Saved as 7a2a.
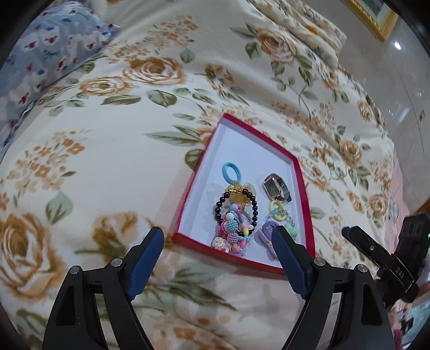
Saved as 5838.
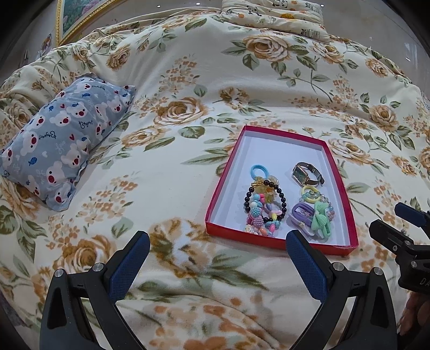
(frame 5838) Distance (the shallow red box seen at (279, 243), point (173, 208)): 164 mm.
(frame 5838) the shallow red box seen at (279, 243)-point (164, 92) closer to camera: The shallow red box seen at (279, 243).
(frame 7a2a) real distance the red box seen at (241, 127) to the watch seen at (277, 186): 164 mm.
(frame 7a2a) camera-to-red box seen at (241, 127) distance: 355 mm.
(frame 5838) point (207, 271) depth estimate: 192 mm.
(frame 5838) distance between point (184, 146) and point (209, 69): 310 mm.
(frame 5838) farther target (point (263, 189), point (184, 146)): Point (184, 146).
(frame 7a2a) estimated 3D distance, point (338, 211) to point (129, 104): 584 mm.
